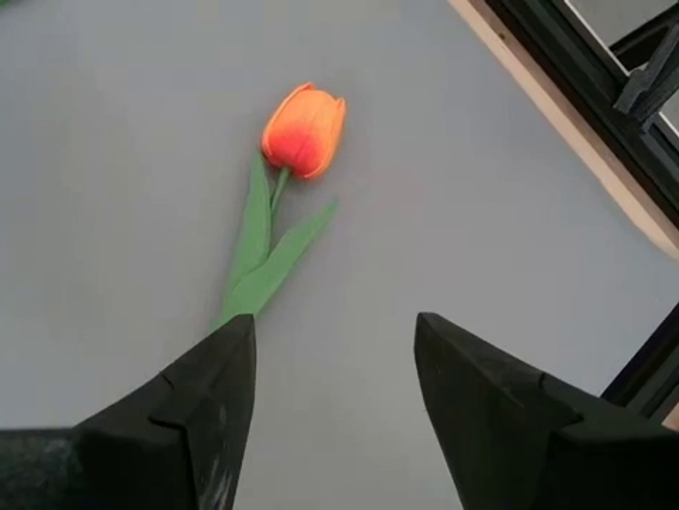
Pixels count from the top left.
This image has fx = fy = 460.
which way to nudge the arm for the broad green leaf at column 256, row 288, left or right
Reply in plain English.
My answer: left.
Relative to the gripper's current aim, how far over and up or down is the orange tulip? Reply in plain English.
Translate 0.7 centimetres to the left and 3.4 centimetres up.
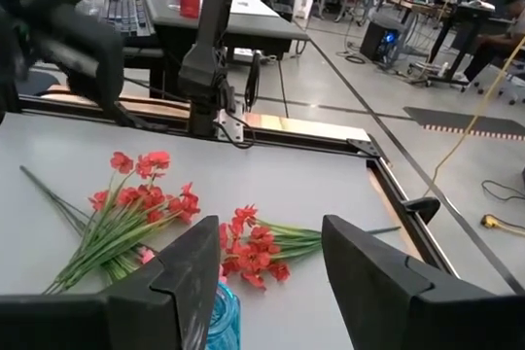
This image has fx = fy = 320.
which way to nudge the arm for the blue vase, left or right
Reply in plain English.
My answer: left.
